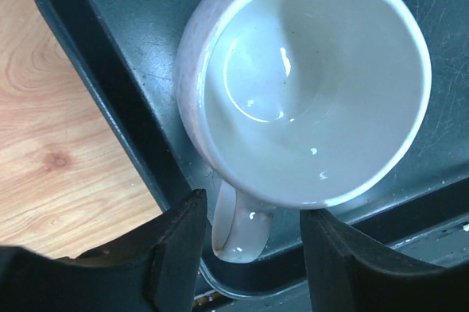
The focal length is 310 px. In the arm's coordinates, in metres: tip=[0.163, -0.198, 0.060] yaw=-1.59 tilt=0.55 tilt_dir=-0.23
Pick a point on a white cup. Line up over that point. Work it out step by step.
White cup: at (304, 62)
Going straight down, the gripper lands at: (252, 199)
Offset right in the image ≈ 0.029 m
Offset up in the image ≈ 0.063 m
Image right, in the arm's axes = (cos(yaw), sin(yaw)) = (cos(-1.59), sin(-1.59)) = (-0.019, -1.000)
Image up, in the arm's axes = (-sin(yaw), cos(yaw)) = (1.000, -0.019)
Move = offset right × image right + offset up × image up = 0.029 × (-0.019, -1.000) + 0.063 × (1.000, -0.019) = (0.062, -0.030) m
Target = tip + move = (0.163, -0.198) + (0.062, -0.030) = (0.225, -0.228) m
Distance to move = √(0.062² + (-0.030)²) = 0.069 m
Lined up to begin with (within 0.02 m)? 0.069 ≥ 0.02, so no
